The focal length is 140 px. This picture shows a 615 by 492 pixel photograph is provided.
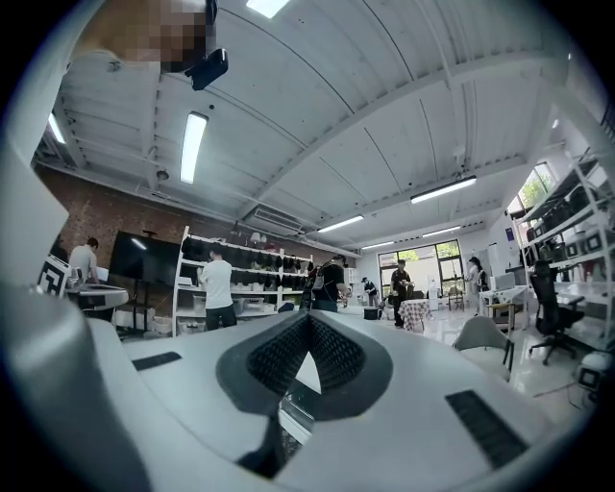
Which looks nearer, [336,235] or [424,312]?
[424,312]

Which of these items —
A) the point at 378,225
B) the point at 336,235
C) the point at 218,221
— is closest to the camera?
the point at 218,221

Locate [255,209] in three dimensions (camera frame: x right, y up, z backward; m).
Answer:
(-1.202, 0.655, -2.988)

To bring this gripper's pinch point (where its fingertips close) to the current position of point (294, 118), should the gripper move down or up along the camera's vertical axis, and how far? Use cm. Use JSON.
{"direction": "up", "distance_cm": 142.7}

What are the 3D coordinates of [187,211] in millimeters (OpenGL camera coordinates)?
(-2609, 602, -2515)

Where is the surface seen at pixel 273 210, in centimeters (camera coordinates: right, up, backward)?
(-84.6, 66.5, -319.1)

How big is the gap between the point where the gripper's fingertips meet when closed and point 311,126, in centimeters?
194.3

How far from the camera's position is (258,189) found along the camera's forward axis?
8.652 ft

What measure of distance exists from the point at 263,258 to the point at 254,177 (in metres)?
1.634

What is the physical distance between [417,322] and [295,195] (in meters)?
3.693

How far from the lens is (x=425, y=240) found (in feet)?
13.759

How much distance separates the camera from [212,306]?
63.58 inches

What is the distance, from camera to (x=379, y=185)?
2.469 m

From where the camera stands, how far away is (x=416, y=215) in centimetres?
345.1

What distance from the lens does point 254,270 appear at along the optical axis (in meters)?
2.758

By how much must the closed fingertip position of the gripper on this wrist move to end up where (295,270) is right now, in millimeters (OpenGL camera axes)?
(-374, -700, -3446)

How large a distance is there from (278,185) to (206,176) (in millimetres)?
1359

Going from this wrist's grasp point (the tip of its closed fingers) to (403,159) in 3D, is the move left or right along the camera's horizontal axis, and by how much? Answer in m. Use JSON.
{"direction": "right", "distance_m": 1.402}

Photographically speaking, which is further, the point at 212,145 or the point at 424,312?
the point at 424,312

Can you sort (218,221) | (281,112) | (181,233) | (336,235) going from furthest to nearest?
(336,235), (218,221), (181,233), (281,112)

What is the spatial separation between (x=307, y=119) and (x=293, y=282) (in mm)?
3209

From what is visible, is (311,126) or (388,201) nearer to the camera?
(311,126)

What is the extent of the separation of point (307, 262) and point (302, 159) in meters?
2.720

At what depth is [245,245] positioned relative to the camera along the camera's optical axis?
2.953 m

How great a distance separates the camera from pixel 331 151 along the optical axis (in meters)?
1.811

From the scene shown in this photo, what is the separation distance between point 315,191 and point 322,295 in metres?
1.879

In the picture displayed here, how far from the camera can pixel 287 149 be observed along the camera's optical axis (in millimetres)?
1784
